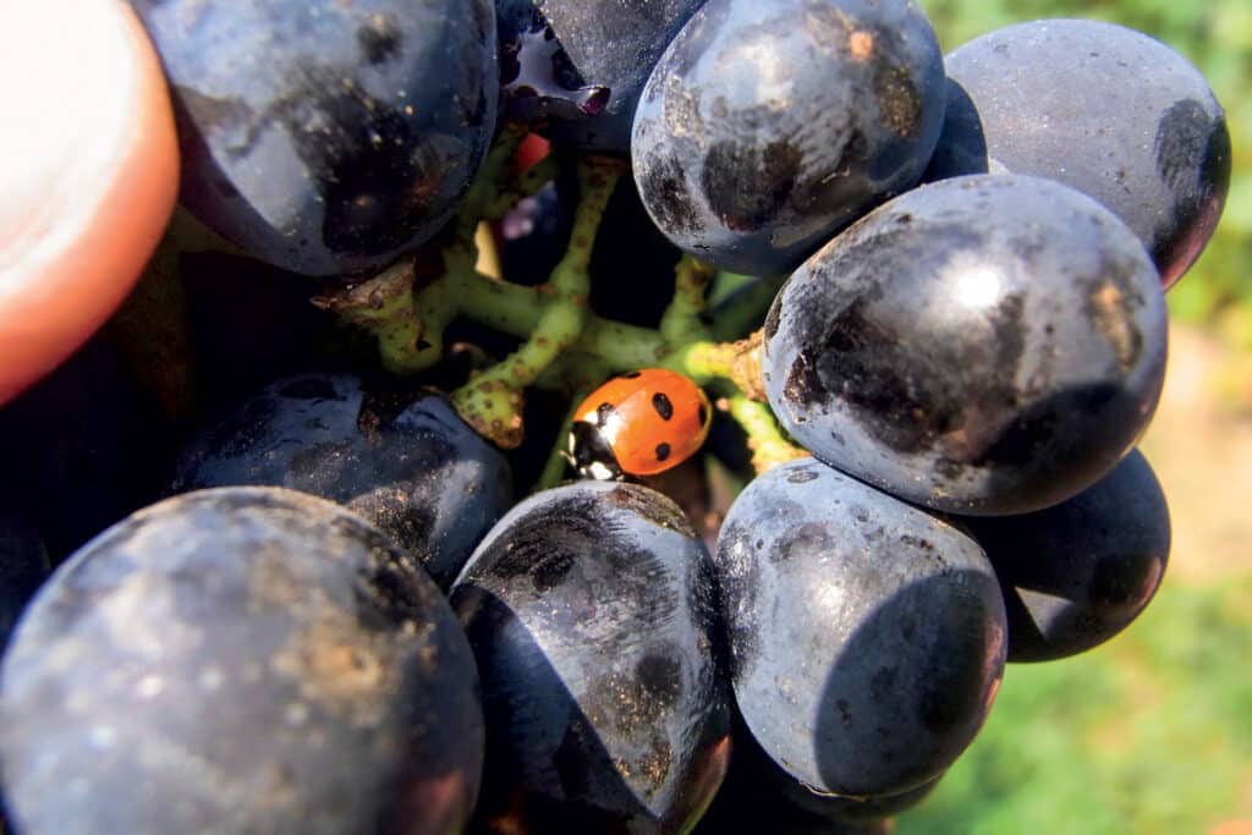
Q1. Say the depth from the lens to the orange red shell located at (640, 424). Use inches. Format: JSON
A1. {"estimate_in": 3.5}

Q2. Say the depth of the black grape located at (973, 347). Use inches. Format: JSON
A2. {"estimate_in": 2.8}

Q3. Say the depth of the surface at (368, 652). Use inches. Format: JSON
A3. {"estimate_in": 2.6}

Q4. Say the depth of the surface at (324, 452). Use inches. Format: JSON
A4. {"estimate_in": 3.2}

